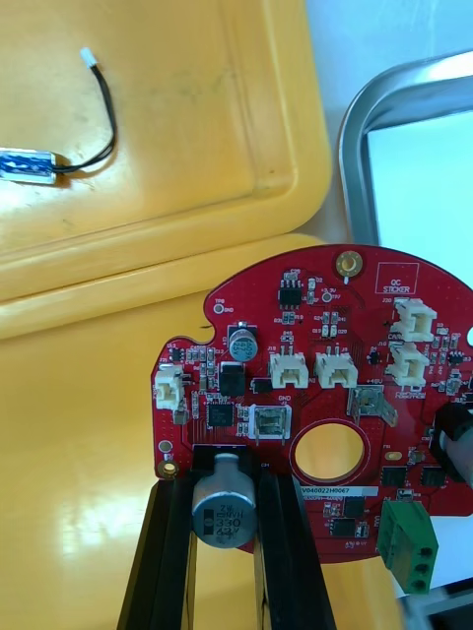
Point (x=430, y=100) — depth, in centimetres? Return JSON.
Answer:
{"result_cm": 20.1}
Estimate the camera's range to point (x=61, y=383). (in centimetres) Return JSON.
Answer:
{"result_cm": 23.1}
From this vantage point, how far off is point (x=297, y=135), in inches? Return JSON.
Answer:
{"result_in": 5.9}
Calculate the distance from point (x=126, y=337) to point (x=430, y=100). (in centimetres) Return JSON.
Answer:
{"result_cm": 21.0}
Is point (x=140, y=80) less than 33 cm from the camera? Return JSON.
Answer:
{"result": true}
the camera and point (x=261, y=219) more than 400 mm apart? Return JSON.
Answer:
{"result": false}
